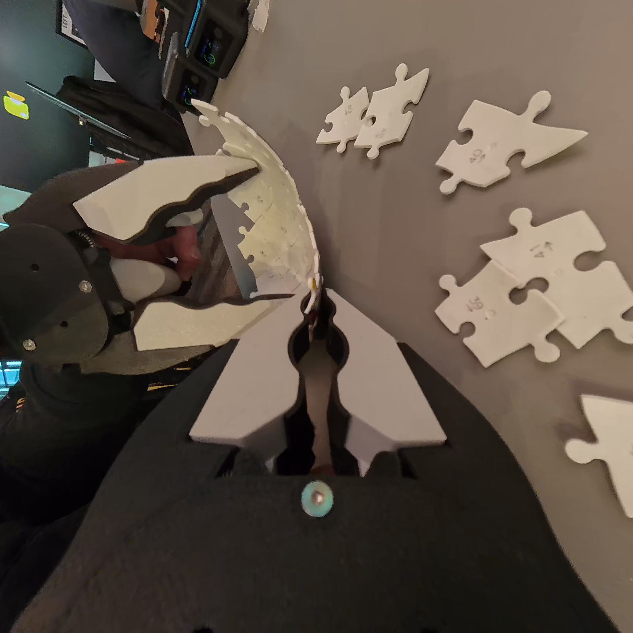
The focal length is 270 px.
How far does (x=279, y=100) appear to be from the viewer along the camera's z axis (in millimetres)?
221

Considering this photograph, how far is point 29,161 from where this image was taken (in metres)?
2.503

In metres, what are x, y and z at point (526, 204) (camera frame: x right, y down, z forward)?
(0.068, -0.036, 0.086)

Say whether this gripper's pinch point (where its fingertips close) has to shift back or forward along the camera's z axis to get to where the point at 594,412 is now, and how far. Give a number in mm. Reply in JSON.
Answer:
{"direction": "back", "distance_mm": 84}

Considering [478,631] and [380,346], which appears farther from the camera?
[380,346]

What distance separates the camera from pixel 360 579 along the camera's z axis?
0.041 meters

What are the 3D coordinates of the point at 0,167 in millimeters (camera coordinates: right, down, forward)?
(-2921, -1376, 2455)

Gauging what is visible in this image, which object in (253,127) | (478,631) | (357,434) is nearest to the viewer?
(478,631)

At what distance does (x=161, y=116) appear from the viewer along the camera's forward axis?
1371mm

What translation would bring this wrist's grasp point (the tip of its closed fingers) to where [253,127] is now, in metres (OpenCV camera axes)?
(-0.062, -0.169, 0.106)

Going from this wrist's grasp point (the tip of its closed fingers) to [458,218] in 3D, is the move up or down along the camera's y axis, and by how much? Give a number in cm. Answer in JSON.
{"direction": "up", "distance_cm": 2.3}

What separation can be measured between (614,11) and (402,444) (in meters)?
0.131

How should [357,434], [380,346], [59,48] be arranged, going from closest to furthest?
[357,434]
[380,346]
[59,48]

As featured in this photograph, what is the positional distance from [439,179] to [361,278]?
5.4 cm

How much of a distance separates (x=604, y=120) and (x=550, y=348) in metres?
0.065

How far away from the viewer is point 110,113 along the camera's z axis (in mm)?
1292

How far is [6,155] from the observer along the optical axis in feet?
7.920

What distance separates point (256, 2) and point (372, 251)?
366 mm

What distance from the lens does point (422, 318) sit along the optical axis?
0.111 meters

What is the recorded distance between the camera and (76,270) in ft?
0.438

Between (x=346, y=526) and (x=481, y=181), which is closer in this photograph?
(x=346, y=526)

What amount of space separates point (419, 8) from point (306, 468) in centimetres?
24.1

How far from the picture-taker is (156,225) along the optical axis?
14.4 centimetres

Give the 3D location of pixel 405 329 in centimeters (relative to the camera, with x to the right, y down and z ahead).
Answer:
(3.9, 0.6, 11.6)

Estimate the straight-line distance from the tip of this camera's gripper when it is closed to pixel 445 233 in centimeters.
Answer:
7.1

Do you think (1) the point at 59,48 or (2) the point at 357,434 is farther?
(1) the point at 59,48

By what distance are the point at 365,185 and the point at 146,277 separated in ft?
0.467
